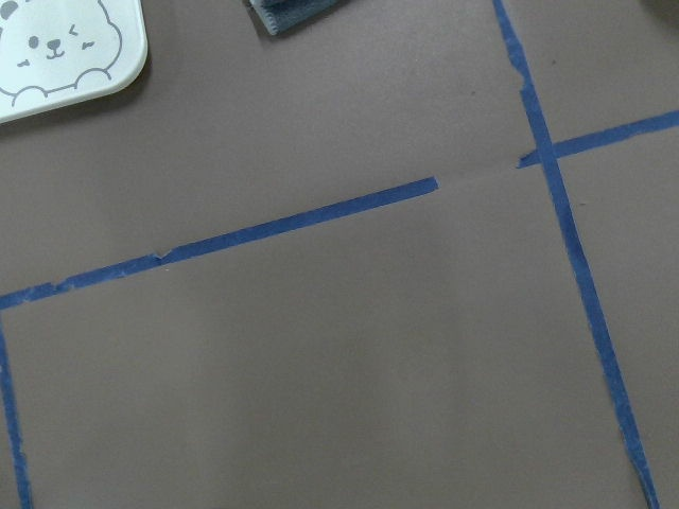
I'd like the distance from the camera to the surface at [365, 222]. Round it.

about 13 inches

Tell me the distance from the viewpoint to the surface at [658, 446]. Round it.

about 12 inches

How far back from the lens is the surface at [532, 194]? Round it.

about 12 inches

How far is the surface at [166, 408] from where the picture was taken? Round it.

about 13 inches

The surface at [425, 457] — depth? Round it.

about 12 inches

How much distance lies between the surface at [166, 408] and the surface at [425, 457], point to point? Round it.

about 7 inches

what depth is the surface at [352, 108] at
Round it.

about 13 inches

